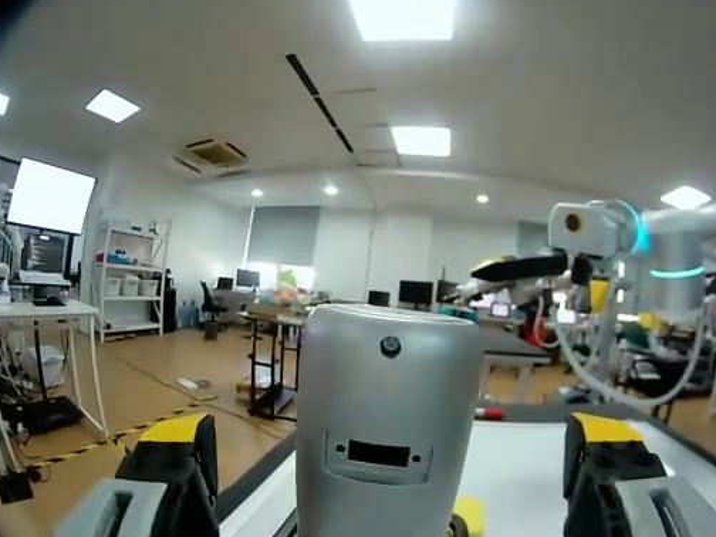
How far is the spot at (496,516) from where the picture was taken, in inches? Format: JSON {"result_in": 7.4}
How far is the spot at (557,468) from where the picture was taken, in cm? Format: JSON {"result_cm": 25.3}
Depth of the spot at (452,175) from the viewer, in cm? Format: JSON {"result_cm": 364.4}
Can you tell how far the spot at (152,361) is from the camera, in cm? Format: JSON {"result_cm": 258.3}
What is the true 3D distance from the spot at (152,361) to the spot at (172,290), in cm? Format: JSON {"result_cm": 188.2}
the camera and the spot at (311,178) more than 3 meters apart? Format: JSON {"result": true}
